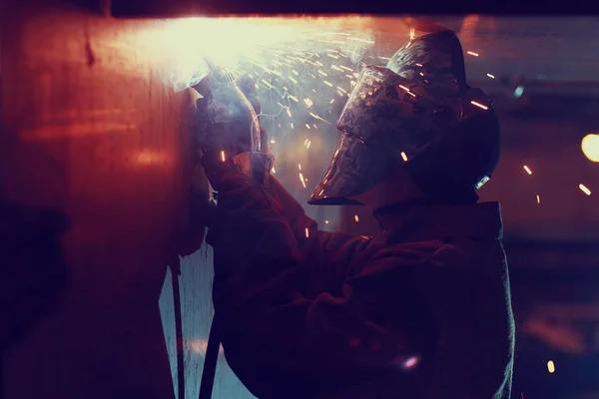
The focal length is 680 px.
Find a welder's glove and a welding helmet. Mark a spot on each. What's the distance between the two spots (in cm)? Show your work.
Welder's glove: pixel (222, 117), depth ≈ 114.9 cm
Welding helmet: pixel (414, 126), depth ≈ 109.0 cm
Difference in the image plane ≈ 31.6 cm
Depth difference = 114.9 - 109.0 = 5.9 cm
Straight-line distance = √(difference in the image plane² + depth difference²) = √(31.6² + 5.9²) = 32.1 cm
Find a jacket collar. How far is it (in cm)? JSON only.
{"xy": [441, 220], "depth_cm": 105.4}
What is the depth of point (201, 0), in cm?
86.8
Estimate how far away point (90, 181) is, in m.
0.791
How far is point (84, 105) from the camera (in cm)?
78.1
